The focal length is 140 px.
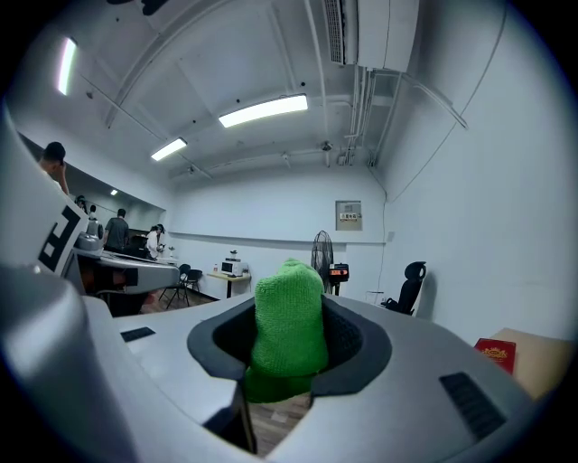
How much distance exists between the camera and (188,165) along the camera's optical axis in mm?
2978

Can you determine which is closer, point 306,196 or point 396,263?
point 396,263

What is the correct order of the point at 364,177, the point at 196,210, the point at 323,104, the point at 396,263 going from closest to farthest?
1. the point at 323,104
2. the point at 396,263
3. the point at 364,177
4. the point at 196,210

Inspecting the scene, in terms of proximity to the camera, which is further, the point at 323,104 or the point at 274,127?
the point at 274,127

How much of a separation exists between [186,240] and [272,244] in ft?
8.31

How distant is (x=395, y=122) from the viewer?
1.37 m

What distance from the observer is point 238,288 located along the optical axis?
2.47m

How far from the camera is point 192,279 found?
244.8cm

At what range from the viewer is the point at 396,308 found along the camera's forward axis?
88.5 cm

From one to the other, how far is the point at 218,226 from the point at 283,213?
1549 millimetres

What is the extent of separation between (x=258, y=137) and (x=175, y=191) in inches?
136.88

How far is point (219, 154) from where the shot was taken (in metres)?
2.65

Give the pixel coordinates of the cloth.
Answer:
(290,326)

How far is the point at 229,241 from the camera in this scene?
2778mm

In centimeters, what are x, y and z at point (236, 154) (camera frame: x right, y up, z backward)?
(-116.4, 153.2, -264.4)

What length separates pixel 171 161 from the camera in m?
2.82

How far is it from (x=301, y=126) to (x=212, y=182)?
8.654 ft

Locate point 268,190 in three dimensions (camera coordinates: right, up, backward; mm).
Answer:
(-442, 719, -2741)
